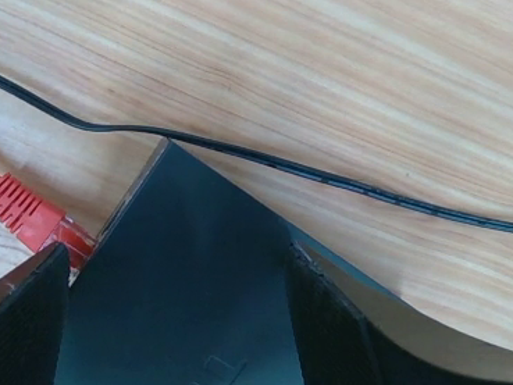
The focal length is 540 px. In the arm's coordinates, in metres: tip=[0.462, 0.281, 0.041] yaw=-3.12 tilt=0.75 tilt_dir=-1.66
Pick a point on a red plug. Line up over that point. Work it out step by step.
Red plug: at (28, 210)
Spot straight below the gripper: (177, 260)
Error right in the image ≈ -0.042 m
Error up in the image ≈ 0.013 m
Image right, in the arm's axes = (cos(yaw), sin(yaw)) = (cos(-3.12), sin(-3.12)) = (-1.000, -0.022)
Image up, in the arm's axes = (-sin(yaw), cos(yaw)) = (0.022, -1.000)
Move = error right × image right + error up × image up = -0.042 × (-1.000, -0.022) + 0.013 × (0.022, -1.000) = (0.042, -0.012) m
Target = tip + move = (0.462, 0.281) + (0.042, -0.012) = (0.504, 0.269) m
Length of the move = √(0.042² + (-0.012)²) = 0.044 m
Lined up to begin with (within 0.02 m)? 0.044 ≥ 0.02, so no
